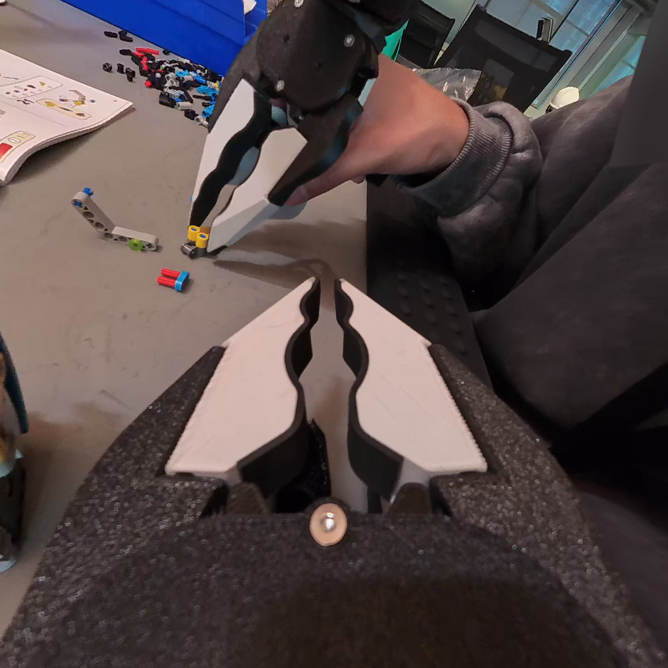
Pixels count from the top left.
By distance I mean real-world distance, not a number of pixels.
A straight line from the point at (361, 496) to the point at (662, 358) would be 18.1 cm long.
From the lens, the point at (6, 604) is about 11.0 cm away.
The distance from the camera to the point at (662, 358) is 18.2 cm.
Taking depth into account, the point at (270, 332) and the point at (278, 26) are 18.9 cm apart.
The point at (361, 496) sits 17.8 cm from the camera.
Of the point at (156, 172) and the point at (278, 26), the one nearer the lens is the point at (278, 26).
Going straight from the point at (515, 196) to the point at (156, 172) covers 30.7 cm.
As for the point at (270, 332) and the point at (515, 196), the farther away is the point at (515, 196).
